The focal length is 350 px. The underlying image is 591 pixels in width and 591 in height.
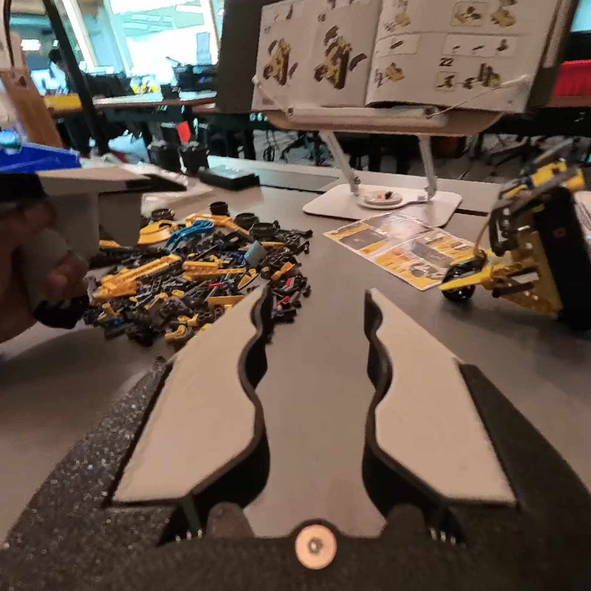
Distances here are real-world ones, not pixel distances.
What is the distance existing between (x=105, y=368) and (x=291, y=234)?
278 millimetres

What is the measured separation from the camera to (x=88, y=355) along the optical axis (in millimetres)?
313

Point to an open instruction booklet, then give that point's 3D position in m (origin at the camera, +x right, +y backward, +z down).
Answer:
(399,39), at (0.115, -0.393, -0.273)

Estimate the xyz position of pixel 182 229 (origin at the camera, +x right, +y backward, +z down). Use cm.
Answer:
(-16.4, -54.5, -9.5)

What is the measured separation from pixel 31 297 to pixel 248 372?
0.924ft

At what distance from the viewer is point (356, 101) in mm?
442

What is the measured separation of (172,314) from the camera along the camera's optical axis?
347 mm

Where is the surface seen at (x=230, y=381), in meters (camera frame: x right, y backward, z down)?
(-0.016, -0.088, 0.022)

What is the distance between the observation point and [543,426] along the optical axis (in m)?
0.20

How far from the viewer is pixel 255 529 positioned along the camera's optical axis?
0.565 feet

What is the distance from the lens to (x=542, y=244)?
0.822 ft

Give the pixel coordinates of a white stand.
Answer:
(385, 201)

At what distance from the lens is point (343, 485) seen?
0.608 ft

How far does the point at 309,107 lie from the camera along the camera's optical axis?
47.4 centimetres
